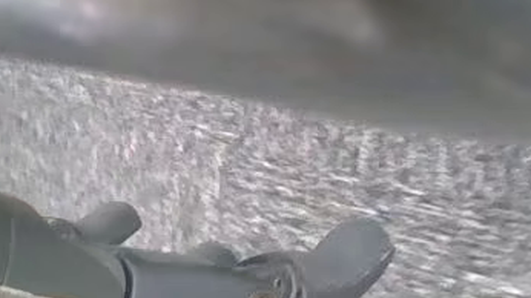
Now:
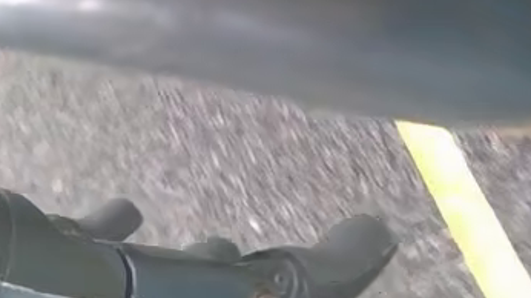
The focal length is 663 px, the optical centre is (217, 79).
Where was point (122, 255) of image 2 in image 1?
[120, 260]
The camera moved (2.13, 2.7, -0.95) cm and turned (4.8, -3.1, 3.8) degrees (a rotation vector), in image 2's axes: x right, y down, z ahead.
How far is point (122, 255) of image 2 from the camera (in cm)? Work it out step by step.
In image 1: (120, 260)
Lens distortion: small
Without the rotation = (120, 260) rotated by (-4.8, 3.1, -3.8) degrees = (169, 325)
Shift in y = 325 − 255 = 70 px
Pixels from centre = 325 − 79 = 246 px
Depth = (focal length × move down − pixels from centre × move ahead) ÷ shift = (663 × 2.7 − 246 × (-0.95)) ÷ 70 = (1790.1 − (-233.7)) ÷ 70 = 2023.8 ÷ 70 = 28.9 cm
